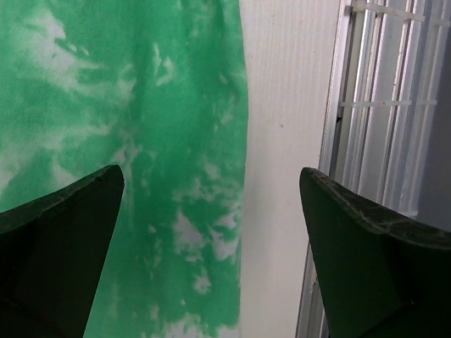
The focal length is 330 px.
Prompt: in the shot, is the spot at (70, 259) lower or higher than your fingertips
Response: Lower

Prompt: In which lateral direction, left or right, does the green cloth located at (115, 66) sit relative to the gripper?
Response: Left

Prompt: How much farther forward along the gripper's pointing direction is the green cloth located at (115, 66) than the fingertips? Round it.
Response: 6 cm

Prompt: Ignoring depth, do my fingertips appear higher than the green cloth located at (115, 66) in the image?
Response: No

